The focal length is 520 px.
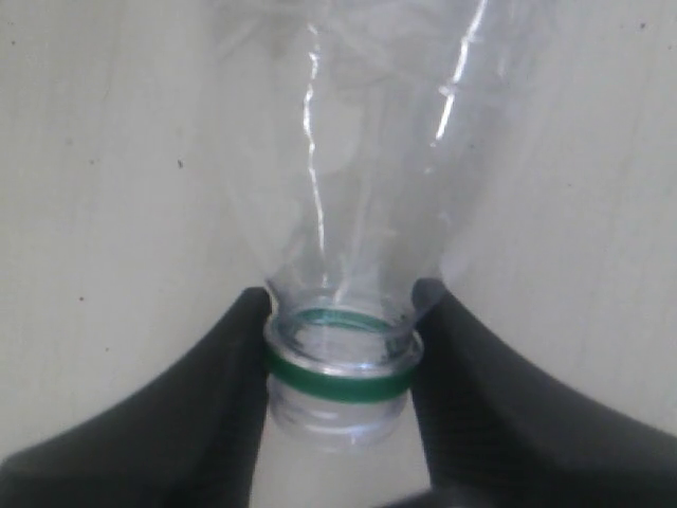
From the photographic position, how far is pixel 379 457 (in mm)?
148

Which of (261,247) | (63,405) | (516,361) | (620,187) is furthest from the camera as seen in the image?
(63,405)

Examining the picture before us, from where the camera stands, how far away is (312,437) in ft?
0.360

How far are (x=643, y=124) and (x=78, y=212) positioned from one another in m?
0.154

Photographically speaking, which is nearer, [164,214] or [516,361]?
[516,361]

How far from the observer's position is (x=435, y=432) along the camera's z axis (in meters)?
0.105

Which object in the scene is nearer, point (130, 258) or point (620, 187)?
point (620, 187)

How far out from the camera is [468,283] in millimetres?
133

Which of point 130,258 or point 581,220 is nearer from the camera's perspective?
point 581,220

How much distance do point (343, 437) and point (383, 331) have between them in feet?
0.078

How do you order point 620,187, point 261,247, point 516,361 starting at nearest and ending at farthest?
point 516,361 < point 620,187 < point 261,247

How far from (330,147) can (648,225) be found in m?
0.078

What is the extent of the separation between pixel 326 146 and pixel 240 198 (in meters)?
0.029

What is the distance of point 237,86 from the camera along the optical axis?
0.461 feet

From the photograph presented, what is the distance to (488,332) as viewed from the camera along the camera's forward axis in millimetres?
99

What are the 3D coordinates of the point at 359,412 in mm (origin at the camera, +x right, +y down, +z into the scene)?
(5, 37, 106)

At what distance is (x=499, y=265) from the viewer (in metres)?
0.131

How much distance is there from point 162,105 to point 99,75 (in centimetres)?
2.1

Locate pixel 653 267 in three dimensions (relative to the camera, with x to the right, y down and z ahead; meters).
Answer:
(0.074, 0.009, 0.123)

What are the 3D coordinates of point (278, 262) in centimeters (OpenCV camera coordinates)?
(-1.6, 0.9, 14.6)

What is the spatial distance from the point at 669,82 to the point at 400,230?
6.8cm

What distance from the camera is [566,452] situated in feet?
0.203

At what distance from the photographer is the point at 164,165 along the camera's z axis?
15.0cm
